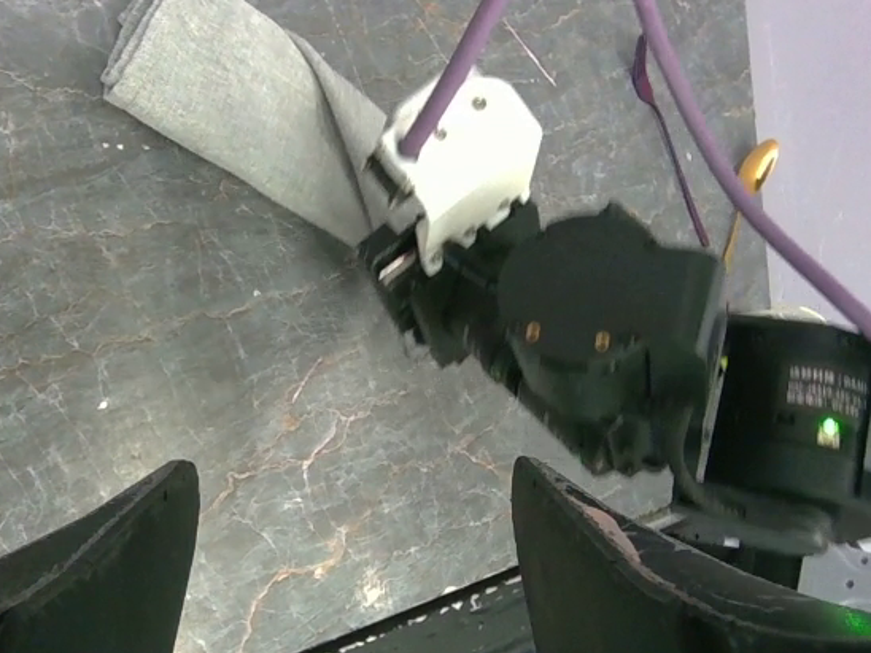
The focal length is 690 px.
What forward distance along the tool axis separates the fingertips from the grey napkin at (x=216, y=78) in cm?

26.7 centimetres

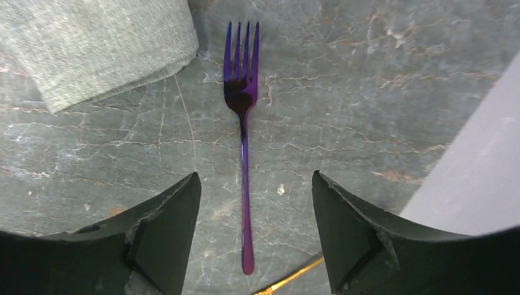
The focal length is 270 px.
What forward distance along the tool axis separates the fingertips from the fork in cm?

6.6 centimetres

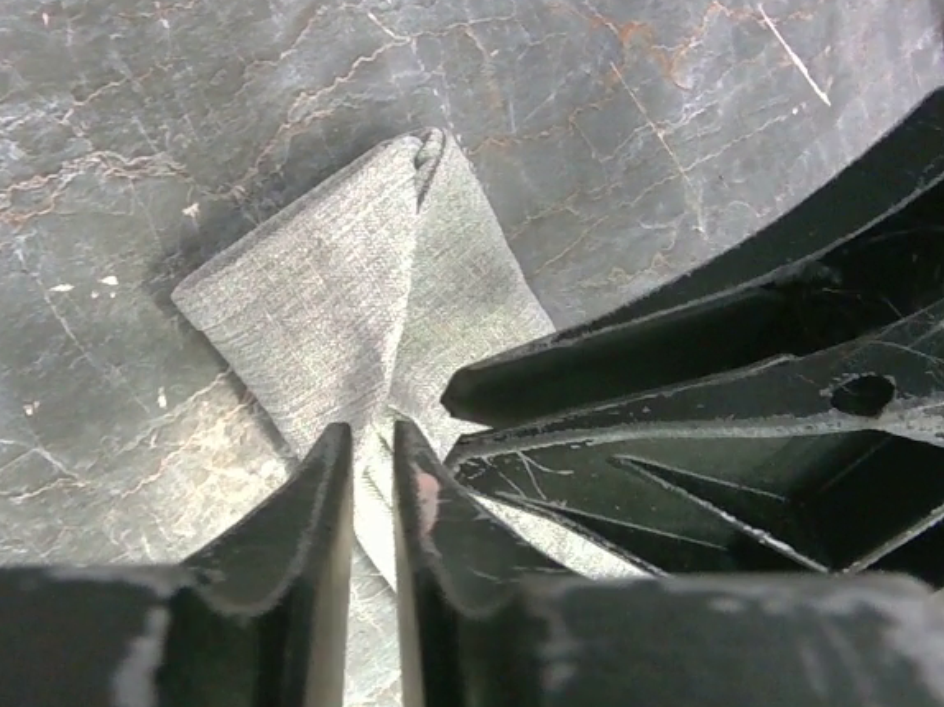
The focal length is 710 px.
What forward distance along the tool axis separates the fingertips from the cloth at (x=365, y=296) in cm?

4.3 centimetres

